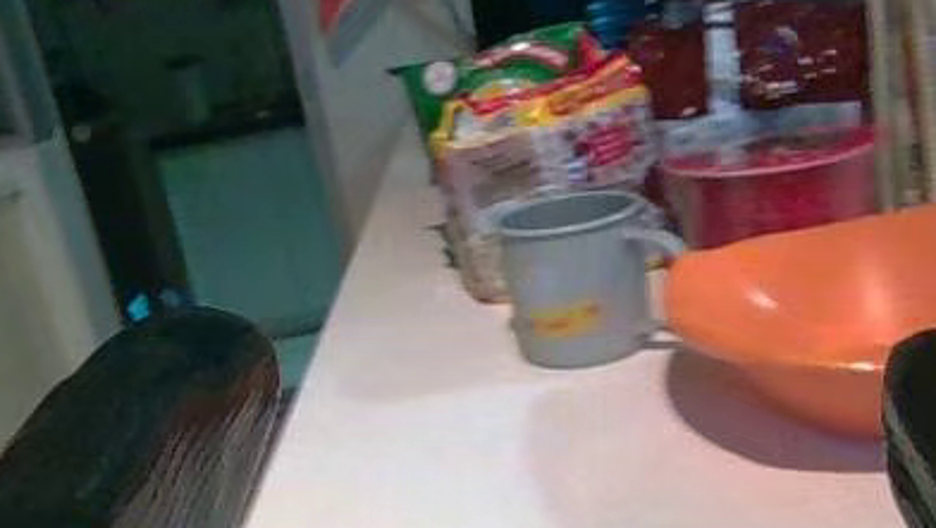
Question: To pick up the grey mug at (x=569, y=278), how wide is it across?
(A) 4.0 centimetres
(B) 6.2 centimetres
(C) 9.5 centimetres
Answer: (C) 9.5 centimetres

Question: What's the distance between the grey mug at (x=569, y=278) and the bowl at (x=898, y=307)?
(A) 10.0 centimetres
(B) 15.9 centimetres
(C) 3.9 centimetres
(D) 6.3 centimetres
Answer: (B) 15.9 centimetres

